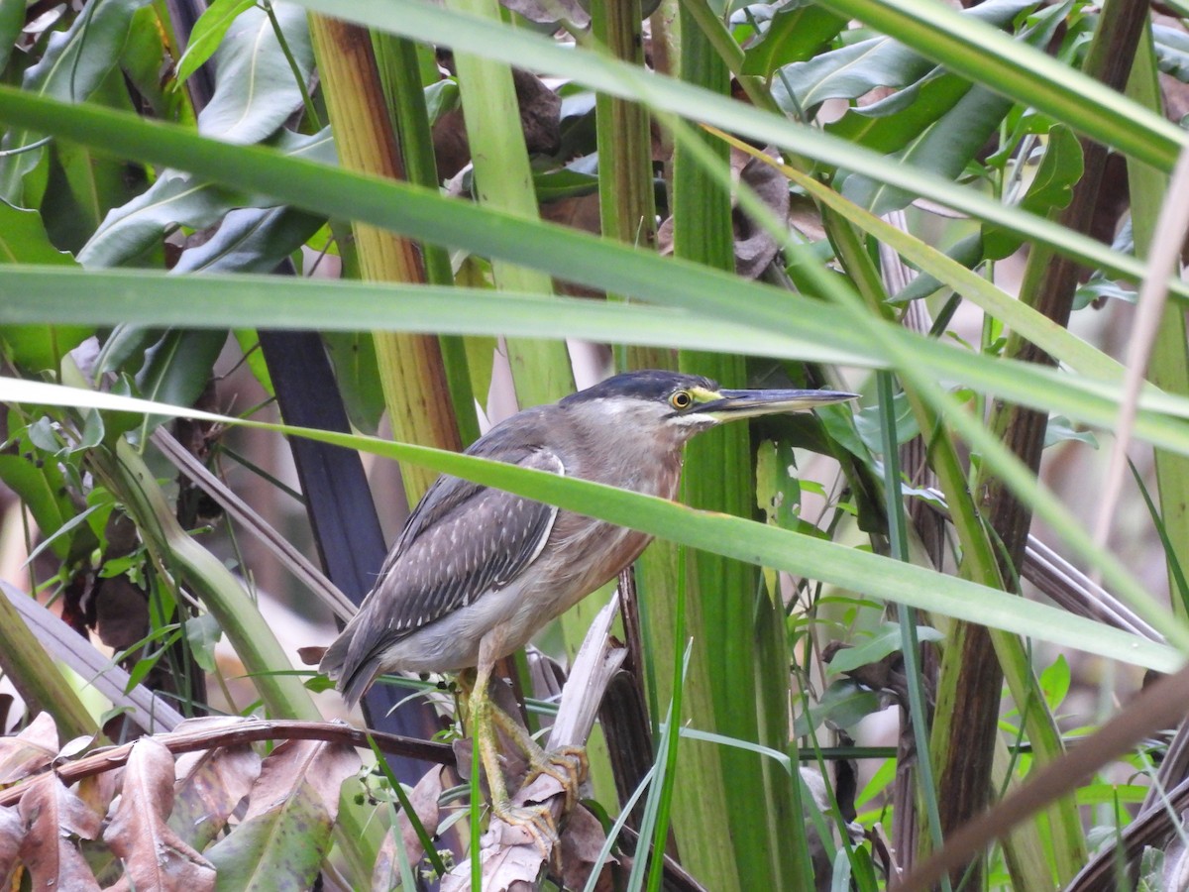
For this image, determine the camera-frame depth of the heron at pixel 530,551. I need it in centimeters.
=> 76.2 cm.
